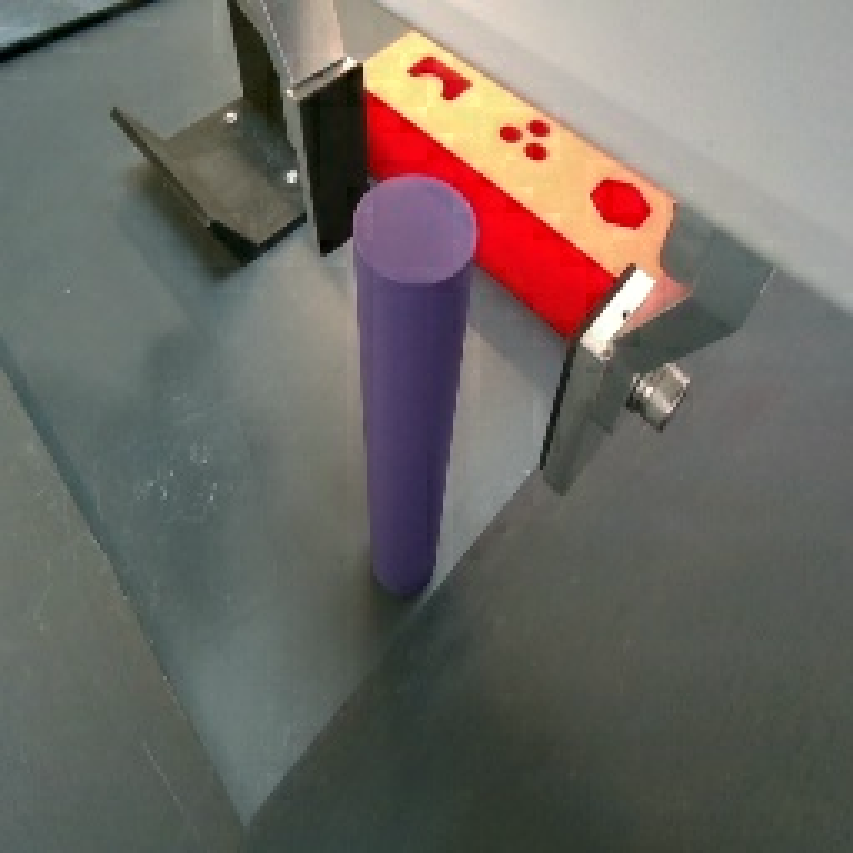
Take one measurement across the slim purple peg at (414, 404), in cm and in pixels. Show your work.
True span ≈ 14.5 cm
Edges: (414, 178), (414, 591)
Span in pixels = 591 - 178 = 413 px
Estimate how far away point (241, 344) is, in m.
0.310
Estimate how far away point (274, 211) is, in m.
0.354
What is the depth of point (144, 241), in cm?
34.6
